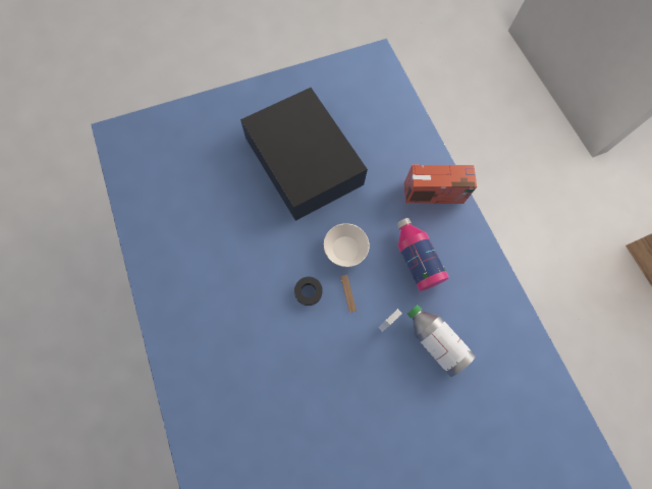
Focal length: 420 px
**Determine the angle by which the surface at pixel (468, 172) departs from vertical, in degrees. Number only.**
90

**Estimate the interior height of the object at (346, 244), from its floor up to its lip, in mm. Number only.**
27

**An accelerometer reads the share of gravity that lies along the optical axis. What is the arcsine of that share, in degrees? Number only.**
71

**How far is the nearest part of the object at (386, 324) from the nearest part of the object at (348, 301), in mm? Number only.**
58

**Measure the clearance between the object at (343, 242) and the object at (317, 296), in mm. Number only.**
51

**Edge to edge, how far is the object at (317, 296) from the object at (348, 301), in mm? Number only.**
47

